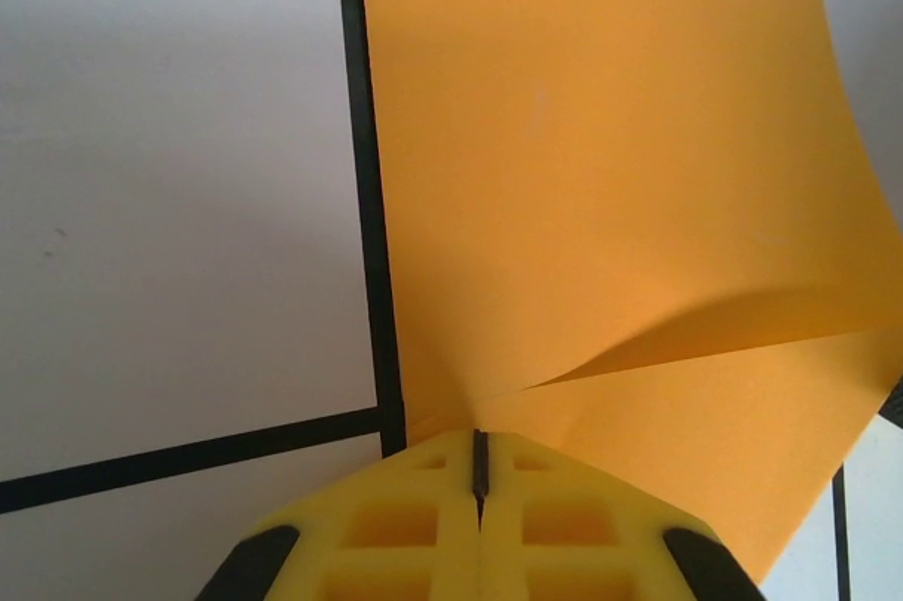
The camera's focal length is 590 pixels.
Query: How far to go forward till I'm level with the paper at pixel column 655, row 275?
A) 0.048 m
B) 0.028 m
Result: B
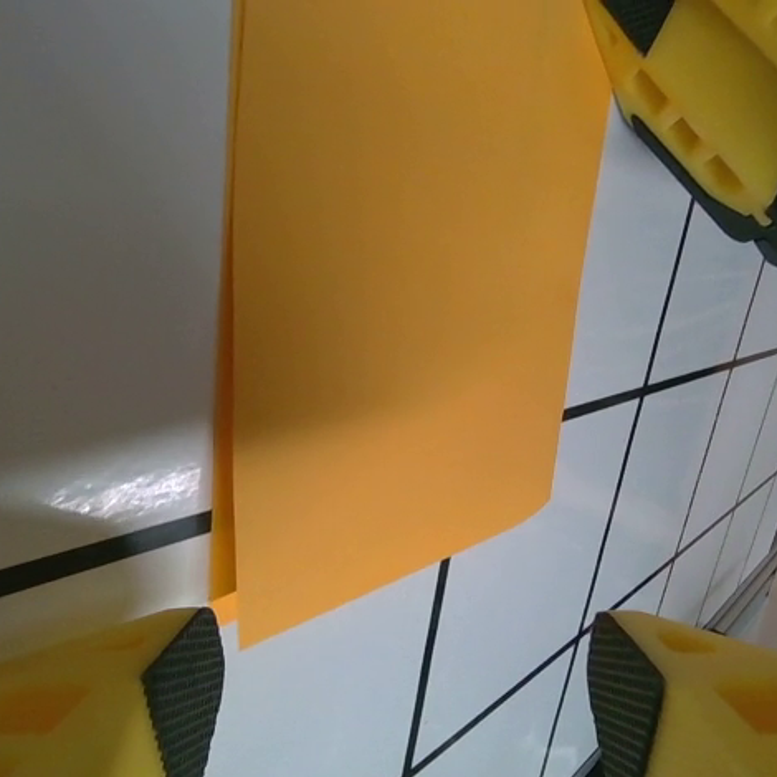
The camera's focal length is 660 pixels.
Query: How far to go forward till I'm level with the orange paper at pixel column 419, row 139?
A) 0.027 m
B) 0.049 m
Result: B
